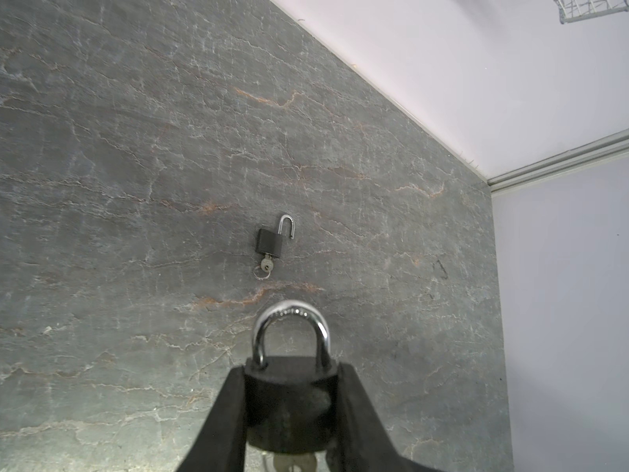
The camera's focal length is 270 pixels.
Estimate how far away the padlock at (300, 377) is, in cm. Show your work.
Actual size ≈ 2.9 cm
Edge pixels: (245, 377), (337, 377)
Size in the image = 337 - 245 = 92 px
Depth = focal length * actual size / size in the image = 270 * 2.9 / 92 = 8.5 cm
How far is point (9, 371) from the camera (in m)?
0.21
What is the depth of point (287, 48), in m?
0.44
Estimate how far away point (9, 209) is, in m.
0.23
